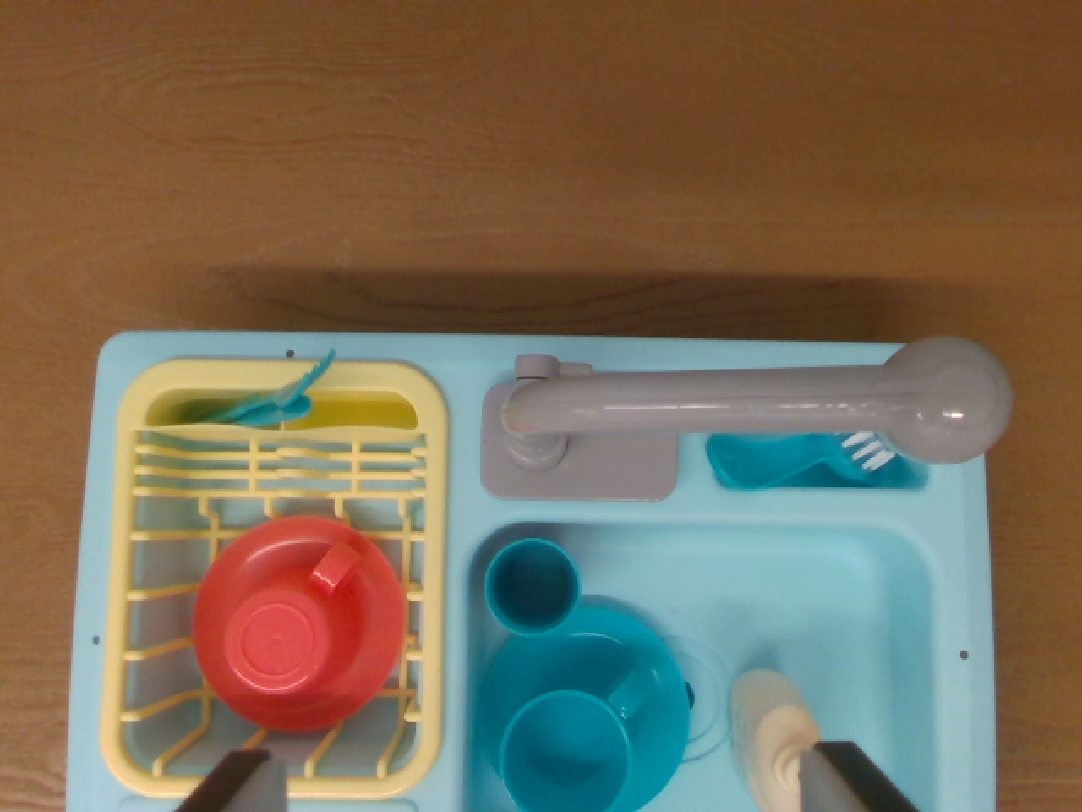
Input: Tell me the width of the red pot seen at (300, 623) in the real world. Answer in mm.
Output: 96 mm.
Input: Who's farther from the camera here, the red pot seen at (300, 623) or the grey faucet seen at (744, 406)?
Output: The red pot.
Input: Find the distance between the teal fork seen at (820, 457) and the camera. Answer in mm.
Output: 462 mm.
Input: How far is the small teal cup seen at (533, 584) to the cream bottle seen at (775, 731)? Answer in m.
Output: 0.135 m.
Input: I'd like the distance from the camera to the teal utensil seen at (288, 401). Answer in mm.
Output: 422 mm.
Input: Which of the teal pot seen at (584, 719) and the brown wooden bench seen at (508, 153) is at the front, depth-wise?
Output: The teal pot.
